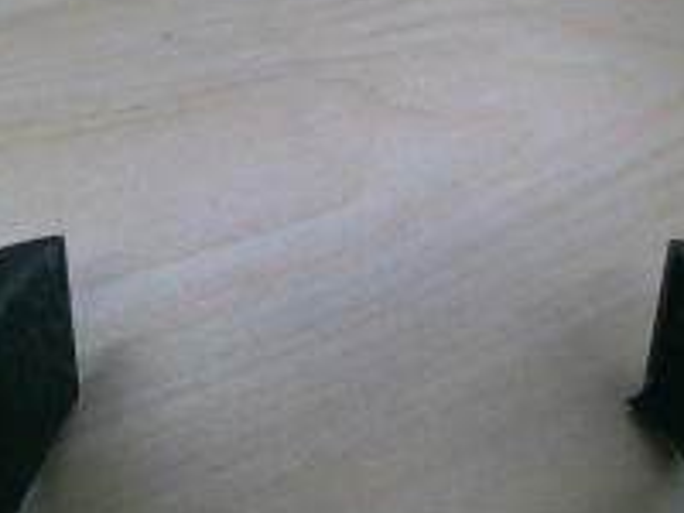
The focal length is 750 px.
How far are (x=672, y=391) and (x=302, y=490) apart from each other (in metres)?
0.046

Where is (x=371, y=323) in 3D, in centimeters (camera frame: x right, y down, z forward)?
(0.4, 1.0, 10.7)

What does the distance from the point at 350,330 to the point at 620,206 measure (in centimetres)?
4.7

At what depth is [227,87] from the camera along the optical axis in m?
0.126

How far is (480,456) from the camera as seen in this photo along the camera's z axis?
9.9 cm

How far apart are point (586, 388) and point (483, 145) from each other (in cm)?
4.2

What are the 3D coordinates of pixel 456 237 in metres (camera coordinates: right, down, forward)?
(0.017, -0.003, 0.114)

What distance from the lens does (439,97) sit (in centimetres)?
12.7

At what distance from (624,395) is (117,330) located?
0.233ft

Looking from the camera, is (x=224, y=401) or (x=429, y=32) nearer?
(x=224, y=401)

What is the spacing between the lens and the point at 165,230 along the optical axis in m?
0.113

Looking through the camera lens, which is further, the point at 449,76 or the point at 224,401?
the point at 449,76

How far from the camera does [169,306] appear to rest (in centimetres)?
10.7

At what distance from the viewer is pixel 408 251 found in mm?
113

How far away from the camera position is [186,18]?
0.436 feet

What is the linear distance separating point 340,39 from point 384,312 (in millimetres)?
53

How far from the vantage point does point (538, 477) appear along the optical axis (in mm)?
98

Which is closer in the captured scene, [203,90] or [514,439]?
[514,439]

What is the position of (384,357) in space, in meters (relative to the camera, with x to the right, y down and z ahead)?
(0.006, 0.014, 0.105)

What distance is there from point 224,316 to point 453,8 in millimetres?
72

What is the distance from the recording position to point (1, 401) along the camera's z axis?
73 mm
